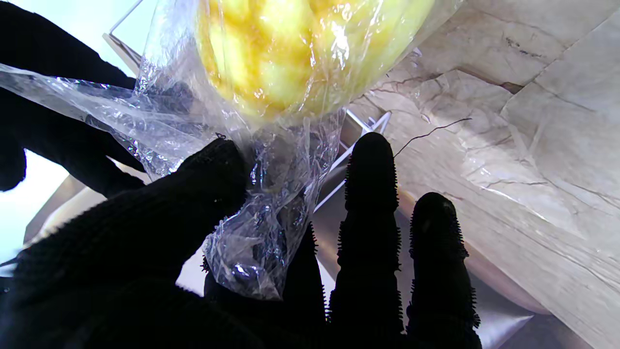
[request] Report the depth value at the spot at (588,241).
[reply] Maybe 7.0 in.
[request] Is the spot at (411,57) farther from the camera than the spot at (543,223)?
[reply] no
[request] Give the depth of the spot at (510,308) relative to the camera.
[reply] Approximately 15.5 in.
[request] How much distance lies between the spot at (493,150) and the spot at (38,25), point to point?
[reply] That's roughly 12.9 in.
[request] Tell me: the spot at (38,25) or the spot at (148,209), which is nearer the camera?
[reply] The spot at (148,209) is closer.
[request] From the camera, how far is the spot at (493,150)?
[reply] Depth: 7.3 in.
